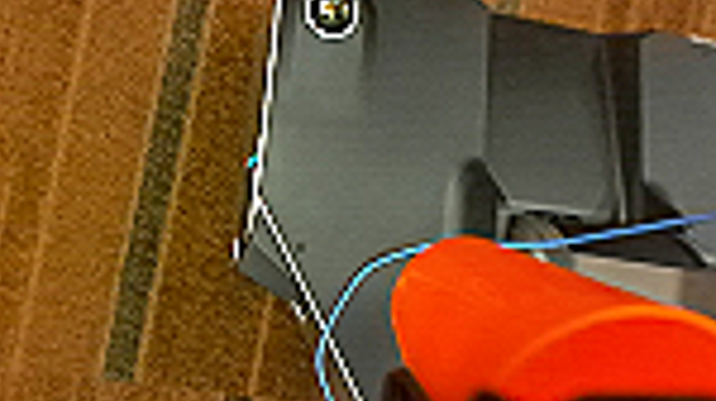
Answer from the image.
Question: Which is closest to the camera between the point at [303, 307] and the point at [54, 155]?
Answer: the point at [303, 307]

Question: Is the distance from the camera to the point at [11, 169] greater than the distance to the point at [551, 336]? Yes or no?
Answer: yes

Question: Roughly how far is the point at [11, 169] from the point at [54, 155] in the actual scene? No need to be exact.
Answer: 0.06 metres

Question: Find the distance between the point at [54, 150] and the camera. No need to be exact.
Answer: 0.63 metres

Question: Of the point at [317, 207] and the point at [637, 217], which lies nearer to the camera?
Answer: the point at [317, 207]

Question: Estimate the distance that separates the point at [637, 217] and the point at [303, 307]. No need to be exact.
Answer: 0.38 metres

